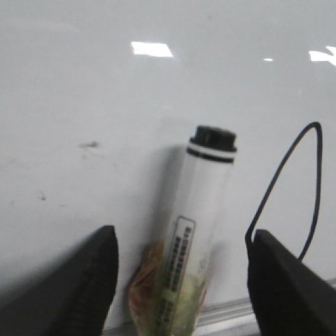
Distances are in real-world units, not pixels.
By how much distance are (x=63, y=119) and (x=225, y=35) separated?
0.060m

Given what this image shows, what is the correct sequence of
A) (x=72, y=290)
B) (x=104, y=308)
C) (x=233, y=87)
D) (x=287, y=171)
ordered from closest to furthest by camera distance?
(x=72, y=290) → (x=104, y=308) → (x=233, y=87) → (x=287, y=171)

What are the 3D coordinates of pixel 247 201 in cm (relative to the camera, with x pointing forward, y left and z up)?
(14.1, -3.3, -1.4)

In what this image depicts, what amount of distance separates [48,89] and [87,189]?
35 millimetres

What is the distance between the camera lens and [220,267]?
14.8 centimetres

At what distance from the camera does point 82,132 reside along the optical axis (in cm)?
11.2

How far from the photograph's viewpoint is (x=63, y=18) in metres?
0.099

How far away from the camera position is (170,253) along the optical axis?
0.110m

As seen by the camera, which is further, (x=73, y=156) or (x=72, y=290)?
(x=73, y=156)

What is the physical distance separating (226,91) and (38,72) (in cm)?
6.2

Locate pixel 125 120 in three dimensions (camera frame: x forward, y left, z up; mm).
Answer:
(114, 14, 16)

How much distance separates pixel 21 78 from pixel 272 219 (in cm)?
11.0

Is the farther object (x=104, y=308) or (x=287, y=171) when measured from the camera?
(x=287, y=171)

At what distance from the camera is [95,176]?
118 millimetres

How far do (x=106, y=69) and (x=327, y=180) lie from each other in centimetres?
10.5

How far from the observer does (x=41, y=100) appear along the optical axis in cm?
10.5

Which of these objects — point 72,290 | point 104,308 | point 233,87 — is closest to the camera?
point 72,290

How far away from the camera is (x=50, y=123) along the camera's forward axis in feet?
0.355

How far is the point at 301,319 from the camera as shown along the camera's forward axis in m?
0.073

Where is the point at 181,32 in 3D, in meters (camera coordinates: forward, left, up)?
(0.110, -0.004, 0.044)

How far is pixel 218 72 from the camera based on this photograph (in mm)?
118

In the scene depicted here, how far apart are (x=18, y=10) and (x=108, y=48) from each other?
0.083ft

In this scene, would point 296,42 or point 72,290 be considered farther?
point 296,42
